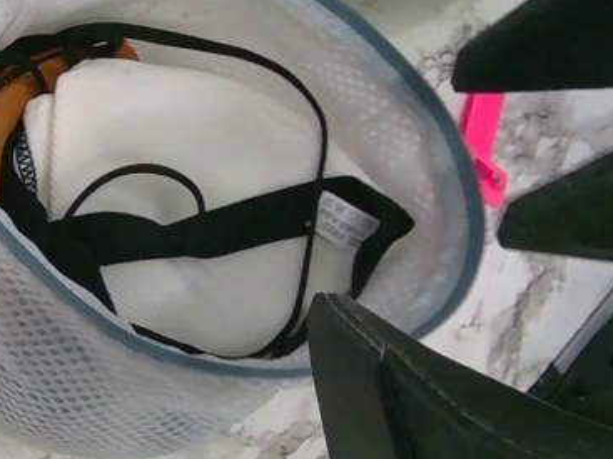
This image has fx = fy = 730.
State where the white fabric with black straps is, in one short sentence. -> The white fabric with black straps is inside the white mesh bag.
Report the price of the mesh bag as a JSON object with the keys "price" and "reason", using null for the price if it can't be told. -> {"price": null, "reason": "The photo doesn't show what the mesh bag cost."}
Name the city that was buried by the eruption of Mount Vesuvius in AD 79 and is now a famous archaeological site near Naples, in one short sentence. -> The city was Pompeii.
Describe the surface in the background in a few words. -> White and grey marble-patterned surface
Report the depth value at the point near <177, 144>. Give it in cm. -> 26.0
